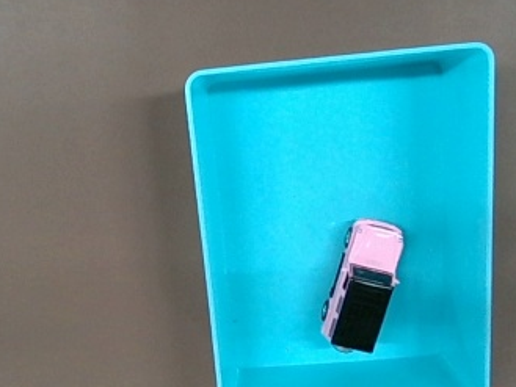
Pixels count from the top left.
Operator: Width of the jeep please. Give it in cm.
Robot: 5.3
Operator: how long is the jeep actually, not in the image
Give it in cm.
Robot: 12.6
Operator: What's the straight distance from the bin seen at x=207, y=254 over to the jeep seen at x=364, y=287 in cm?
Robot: 15.6
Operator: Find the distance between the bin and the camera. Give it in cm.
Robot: 50.8
